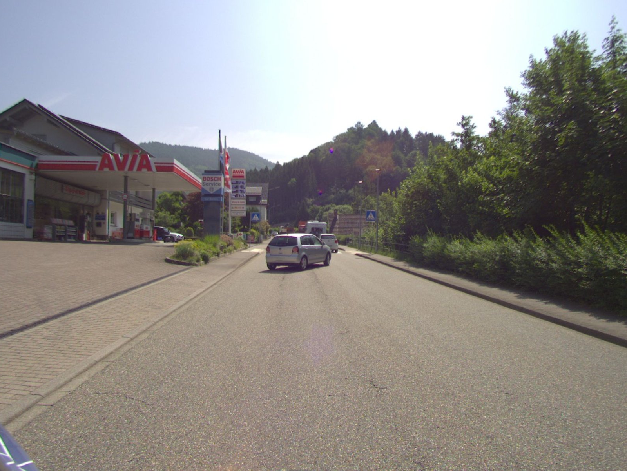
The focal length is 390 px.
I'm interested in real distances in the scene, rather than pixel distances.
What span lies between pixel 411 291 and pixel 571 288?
3.50 metres

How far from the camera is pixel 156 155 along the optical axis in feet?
74.2

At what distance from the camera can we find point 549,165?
41.9 ft

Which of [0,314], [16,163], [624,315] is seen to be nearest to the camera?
[0,314]

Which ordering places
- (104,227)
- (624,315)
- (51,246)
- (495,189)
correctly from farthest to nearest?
1. (104,227)
2. (495,189)
3. (51,246)
4. (624,315)

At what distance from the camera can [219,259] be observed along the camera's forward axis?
18153mm

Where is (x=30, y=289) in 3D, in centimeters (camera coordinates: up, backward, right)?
(-104, -766, -566)

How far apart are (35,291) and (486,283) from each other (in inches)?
429

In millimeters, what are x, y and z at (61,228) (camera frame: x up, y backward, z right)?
(458, -24657, -16186)

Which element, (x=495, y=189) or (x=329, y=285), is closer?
(x=329, y=285)

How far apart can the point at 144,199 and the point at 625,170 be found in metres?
37.1

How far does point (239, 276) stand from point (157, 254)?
499cm

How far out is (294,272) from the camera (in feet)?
44.0

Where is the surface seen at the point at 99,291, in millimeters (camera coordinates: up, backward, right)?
(-1146, -8187, -4542)

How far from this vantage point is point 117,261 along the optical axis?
13049mm

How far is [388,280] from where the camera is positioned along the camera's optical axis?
38.4ft

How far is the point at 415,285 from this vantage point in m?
10.9

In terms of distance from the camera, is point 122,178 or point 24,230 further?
point 122,178

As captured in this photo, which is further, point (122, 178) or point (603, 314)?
point (122, 178)

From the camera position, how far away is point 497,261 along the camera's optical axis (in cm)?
1175

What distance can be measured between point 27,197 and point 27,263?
13.9m

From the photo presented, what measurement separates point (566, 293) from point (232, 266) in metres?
11.2

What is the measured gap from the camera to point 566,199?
541 inches
